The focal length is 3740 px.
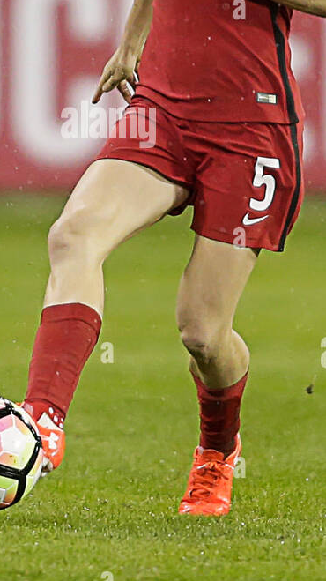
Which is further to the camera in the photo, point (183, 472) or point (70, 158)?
point (70, 158)

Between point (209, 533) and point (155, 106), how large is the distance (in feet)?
3.78

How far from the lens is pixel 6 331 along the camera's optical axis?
1721cm

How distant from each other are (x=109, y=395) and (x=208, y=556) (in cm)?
561

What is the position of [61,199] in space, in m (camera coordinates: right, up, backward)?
(-0.70, 0.63, -25.85)

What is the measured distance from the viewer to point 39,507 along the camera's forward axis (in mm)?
10264

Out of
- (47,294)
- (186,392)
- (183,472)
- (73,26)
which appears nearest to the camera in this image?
(47,294)

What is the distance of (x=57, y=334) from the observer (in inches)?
347

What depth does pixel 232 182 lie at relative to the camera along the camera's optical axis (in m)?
9.60

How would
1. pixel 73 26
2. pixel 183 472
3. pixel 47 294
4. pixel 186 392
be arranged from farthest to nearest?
pixel 73 26
pixel 186 392
pixel 183 472
pixel 47 294

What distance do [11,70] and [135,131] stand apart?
1514cm

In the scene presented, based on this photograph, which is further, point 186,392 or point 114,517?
point 186,392

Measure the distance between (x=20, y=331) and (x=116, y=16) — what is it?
8.28 metres

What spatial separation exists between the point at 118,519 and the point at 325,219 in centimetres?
1543

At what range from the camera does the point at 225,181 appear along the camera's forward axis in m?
9.60

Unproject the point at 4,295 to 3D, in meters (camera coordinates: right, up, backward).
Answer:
(-0.82, -0.03, -19.33)

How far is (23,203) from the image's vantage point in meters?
25.5

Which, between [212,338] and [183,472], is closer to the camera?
[212,338]

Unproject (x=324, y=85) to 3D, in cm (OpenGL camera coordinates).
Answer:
(108, 136, -2488)

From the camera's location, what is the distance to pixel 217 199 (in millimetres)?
9602

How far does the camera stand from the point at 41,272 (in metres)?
20.7

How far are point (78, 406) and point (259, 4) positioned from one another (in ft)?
14.3

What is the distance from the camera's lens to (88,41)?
82.1 feet
